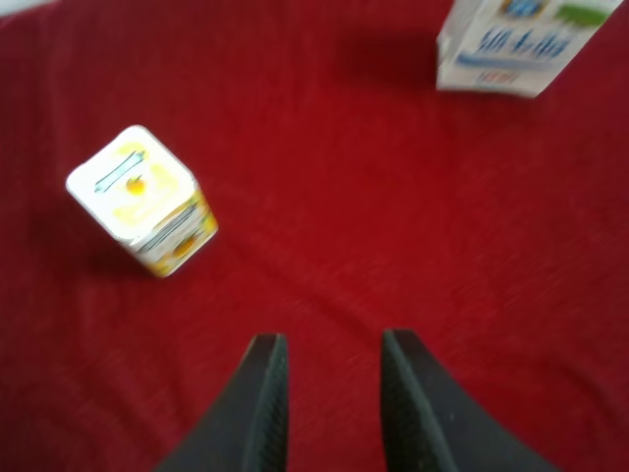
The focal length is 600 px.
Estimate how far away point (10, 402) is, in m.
0.31
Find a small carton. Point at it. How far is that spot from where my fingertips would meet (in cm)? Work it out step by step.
Where the fingertips would meet: pixel (336, 376), depth ≈ 12.0 cm
Small carton: pixel (136, 189), depth ≈ 26.6 cm
Ahead = object depth - fingertip depth = 26.6 - 12.0 = 14.6 cm
Right of the fingertips ≈ -8.4 cm
Down from the fingertips ≈ -4.9 cm
Total distance = sqrt(ahead^2 + right^2 + down^2) = sqrt(14.6^2 + (-8.4)^2 + (-4.9)^2) = 17.5 cm
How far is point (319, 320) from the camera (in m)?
0.33
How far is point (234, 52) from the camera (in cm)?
37.4
